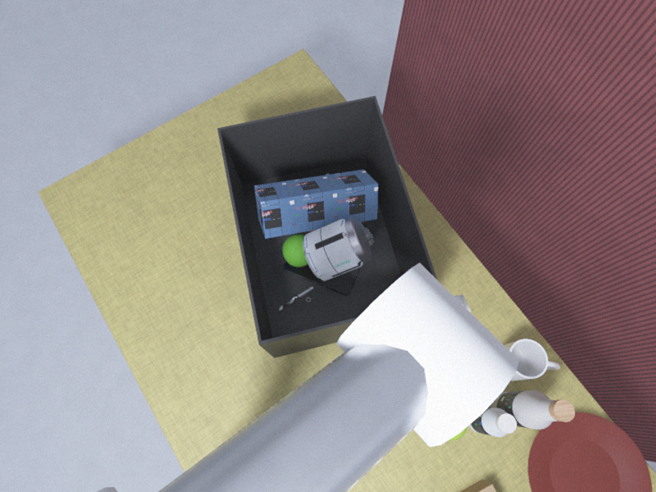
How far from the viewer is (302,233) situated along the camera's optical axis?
87.5 cm

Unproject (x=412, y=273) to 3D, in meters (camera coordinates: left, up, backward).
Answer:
(-0.053, -0.017, -0.279)

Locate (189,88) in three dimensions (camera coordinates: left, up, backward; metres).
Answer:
(0.637, 0.723, -2.061)

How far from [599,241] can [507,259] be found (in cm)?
43.8

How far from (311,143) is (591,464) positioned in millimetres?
817

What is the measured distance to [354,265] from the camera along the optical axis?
0.759m

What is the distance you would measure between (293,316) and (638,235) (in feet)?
2.596

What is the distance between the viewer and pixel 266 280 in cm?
95.0

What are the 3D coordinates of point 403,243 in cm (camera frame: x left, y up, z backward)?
(-14.6, 0.6, -87.4)

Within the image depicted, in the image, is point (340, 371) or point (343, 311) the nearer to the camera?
point (340, 371)

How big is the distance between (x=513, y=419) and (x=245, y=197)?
68.6 cm

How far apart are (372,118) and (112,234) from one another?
61.2 cm

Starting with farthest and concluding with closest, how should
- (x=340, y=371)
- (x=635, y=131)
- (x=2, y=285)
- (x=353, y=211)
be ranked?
(x=2, y=285), (x=635, y=131), (x=353, y=211), (x=340, y=371)

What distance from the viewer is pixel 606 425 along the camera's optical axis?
845 millimetres

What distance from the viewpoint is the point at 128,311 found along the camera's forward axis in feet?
3.055

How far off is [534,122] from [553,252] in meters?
0.419

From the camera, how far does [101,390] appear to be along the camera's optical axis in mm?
1629

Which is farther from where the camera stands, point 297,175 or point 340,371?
point 297,175

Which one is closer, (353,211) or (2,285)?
(353,211)

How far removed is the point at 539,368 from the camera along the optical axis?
0.833 metres

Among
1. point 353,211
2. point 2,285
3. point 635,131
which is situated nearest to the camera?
point 353,211

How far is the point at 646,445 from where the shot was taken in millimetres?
1451

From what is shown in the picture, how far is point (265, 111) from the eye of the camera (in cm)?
109.2
